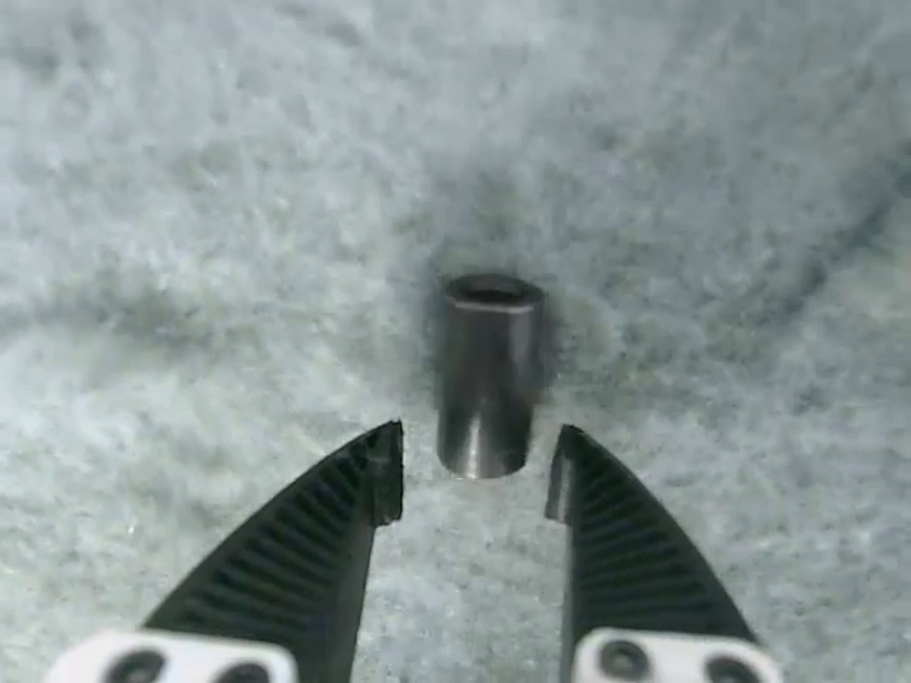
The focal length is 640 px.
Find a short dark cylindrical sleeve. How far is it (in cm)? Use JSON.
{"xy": [493, 377], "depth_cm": 10.9}
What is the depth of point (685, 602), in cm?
8.5
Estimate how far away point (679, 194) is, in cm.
11.2
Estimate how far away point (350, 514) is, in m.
0.101
